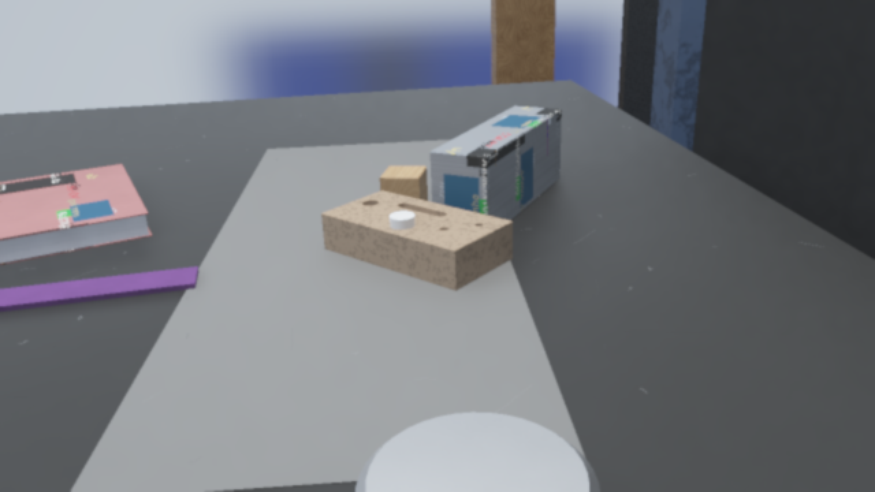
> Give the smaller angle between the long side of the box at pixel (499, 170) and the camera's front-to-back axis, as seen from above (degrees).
28
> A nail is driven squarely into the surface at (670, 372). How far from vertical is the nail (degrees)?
0
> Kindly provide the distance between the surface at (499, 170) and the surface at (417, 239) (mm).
105
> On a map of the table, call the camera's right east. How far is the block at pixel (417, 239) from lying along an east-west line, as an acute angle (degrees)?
40
